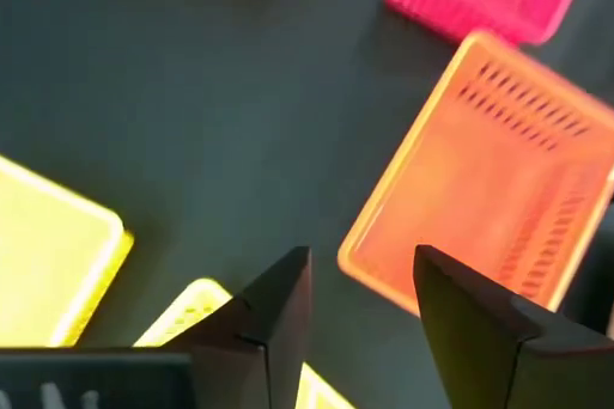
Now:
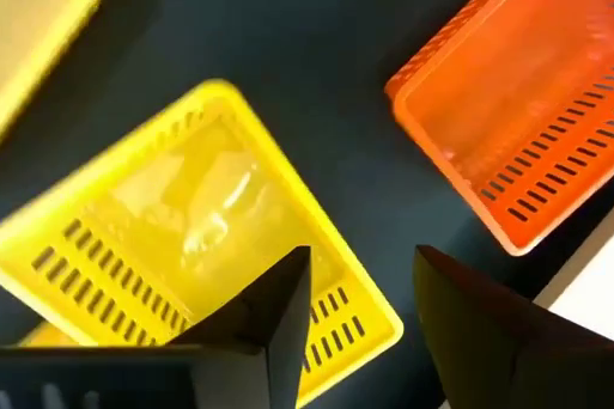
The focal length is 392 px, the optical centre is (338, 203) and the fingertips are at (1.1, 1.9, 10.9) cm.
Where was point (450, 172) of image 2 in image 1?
[405, 301]
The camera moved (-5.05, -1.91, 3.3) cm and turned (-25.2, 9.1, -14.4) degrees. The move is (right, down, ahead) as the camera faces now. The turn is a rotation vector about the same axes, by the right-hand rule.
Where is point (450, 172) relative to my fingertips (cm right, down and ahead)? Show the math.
In image 1: (405, 301)
Lens distortion: small
With the camera's turn undone = (405, 301) rotated by (25.2, -9.1, 14.4) degrees = (337, 132)
Shift in x = 337 − 450 = -113 px
Pixels from centre = 337 − 338 = -1 px
Depth = (focal length × move right − pixels from centre × move ahead) / shift = (392 × (-5.05) − (-1) × 3.3) / (-113) = (-1979.6 − (-3.3)) / (-113) = -1976.3 / (-113) = 17.5 cm
Right of the camera = (x − centre x) × depth / focal length = (450 − 338) × 17.5 / 392 = 5.0 cm
Down from the camera = (y − centre y) × depth / focal length = (172 − 203) × 17.5 / 392 = -1.4 cm
From the fingertips = (right, down, depth) − fingertips = (5.0, -1.4, 17.5) − (1.1, 1.9, 10.9) = (3.9, -3.3, 6.6) cm
Would the fingertips close on that exact spot? no
